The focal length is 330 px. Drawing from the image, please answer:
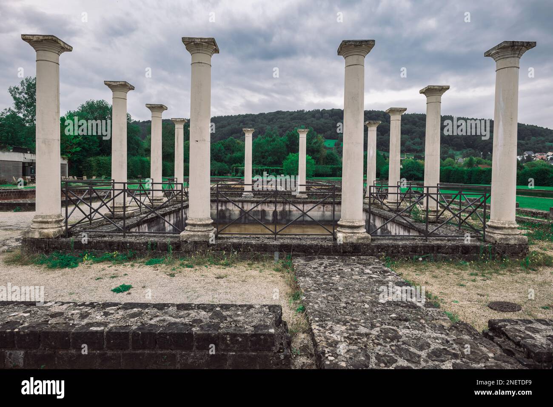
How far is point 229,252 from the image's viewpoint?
8164mm

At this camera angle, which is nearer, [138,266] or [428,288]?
[428,288]

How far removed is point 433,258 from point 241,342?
607 cm

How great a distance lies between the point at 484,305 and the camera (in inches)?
214

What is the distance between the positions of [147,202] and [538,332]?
17627 mm

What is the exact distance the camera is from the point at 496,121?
27.1 ft

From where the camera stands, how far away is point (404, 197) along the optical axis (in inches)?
496

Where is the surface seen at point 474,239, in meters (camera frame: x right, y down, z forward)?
(5.22, 0.95, 8.73)

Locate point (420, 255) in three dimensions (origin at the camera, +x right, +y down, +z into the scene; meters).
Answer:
(3.49, 1.25, 7.97)

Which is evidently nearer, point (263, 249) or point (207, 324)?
point (207, 324)

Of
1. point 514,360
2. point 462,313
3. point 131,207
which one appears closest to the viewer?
point 514,360

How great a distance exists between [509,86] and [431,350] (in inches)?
292

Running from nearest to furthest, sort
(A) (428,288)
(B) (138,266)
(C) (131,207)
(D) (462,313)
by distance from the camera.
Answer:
(D) (462,313) < (A) (428,288) < (B) (138,266) < (C) (131,207)

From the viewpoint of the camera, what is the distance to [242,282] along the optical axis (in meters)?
6.51

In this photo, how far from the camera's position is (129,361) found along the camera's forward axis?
3.53 metres

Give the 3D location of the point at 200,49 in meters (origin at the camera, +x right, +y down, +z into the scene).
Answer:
(-1.92, -3.88, 8.34)

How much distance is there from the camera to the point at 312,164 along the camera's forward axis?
4697 cm

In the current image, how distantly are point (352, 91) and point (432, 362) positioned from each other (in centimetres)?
641

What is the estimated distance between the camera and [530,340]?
11.8ft

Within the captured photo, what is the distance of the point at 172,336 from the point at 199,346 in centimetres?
31

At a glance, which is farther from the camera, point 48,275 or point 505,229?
point 505,229

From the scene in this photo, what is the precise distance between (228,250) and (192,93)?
4055 mm
